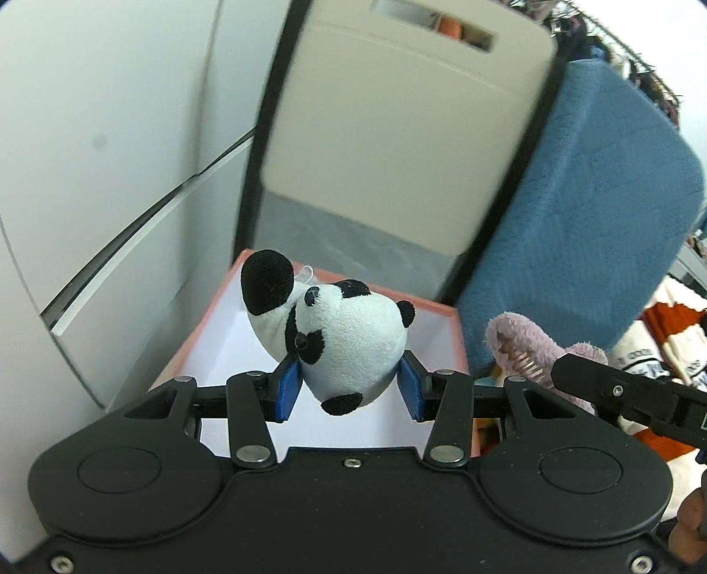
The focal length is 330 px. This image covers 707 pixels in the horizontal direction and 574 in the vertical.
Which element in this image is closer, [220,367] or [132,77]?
[132,77]

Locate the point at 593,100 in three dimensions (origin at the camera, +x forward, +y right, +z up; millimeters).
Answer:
(277, 302, 245)

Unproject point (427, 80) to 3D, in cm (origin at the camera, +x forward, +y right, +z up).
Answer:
(33.3, 8.9, 26.2)

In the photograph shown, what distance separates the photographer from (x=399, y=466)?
61 mm

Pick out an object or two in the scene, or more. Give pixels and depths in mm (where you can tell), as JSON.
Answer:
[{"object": "open pink box", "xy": [455, 335], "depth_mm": 455}, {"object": "striped blanket", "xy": [663, 335]}, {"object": "pink plush", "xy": [526, 349]}, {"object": "black-and-white panda plush", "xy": [340, 335], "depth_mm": 122}]

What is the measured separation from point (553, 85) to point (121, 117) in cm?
51.4

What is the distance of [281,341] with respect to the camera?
0.476 ft

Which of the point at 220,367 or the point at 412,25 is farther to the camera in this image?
the point at 220,367

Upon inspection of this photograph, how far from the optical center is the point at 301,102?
378 millimetres

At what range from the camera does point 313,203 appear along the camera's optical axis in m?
0.46

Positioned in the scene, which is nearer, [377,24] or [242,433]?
[242,433]

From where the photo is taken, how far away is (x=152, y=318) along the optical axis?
48.3 cm

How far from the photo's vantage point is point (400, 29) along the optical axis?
301mm

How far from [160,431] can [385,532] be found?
5.5cm

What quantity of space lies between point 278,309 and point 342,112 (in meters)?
0.34

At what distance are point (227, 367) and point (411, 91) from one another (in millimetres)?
428

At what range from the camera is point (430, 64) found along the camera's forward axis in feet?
1.05

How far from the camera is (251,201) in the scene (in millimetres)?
466
